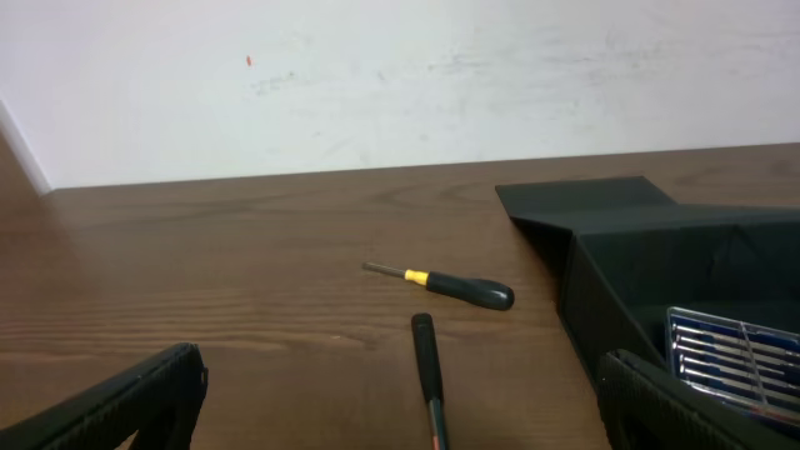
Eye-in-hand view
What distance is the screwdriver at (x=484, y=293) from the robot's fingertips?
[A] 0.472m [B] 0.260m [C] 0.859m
B
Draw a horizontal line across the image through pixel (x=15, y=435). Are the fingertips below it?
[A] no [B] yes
A
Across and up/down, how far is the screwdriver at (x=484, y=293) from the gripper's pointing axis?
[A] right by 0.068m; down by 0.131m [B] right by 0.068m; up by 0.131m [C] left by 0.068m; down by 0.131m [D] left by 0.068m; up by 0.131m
A
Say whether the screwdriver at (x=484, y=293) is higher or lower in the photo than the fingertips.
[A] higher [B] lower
A
